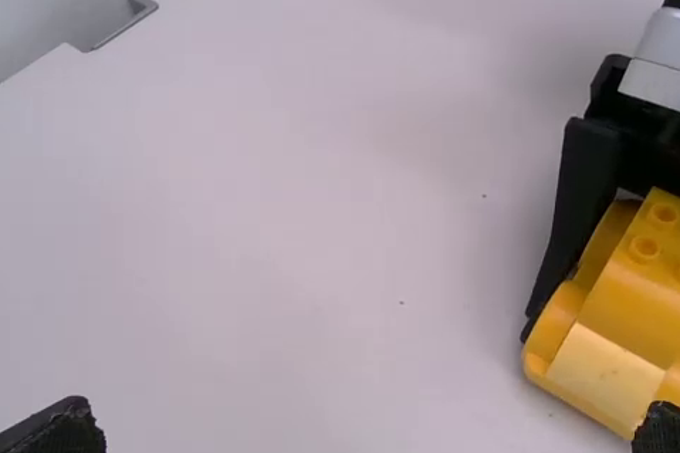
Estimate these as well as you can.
Relative to the hand, does the yellow block located at (649, 290) fall on the left or right?
right
Would the hand remain short of the yellow block located at (649, 290) following a 4.1 cm forward move along its axis?
yep
